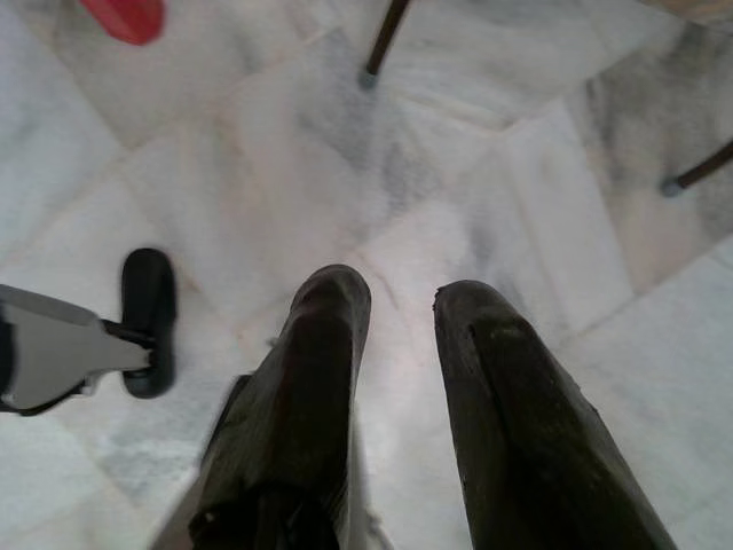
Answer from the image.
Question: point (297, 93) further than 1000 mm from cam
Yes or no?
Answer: No.

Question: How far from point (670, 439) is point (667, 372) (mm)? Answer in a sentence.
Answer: The vector from point (667, 372) to point (670, 439) has a length of 105 mm.

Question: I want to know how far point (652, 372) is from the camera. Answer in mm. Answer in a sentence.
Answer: Point (652, 372) sits 703 mm from the camera.

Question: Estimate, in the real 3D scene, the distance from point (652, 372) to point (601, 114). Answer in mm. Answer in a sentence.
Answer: Going straight from point (652, 372) to point (601, 114) covers 400 mm.

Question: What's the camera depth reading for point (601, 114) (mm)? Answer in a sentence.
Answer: The distance from the camera to point (601, 114) is 687 mm.

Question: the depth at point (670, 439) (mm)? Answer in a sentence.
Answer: From the look of it, point (670, 439) is 710 mm from the camera.

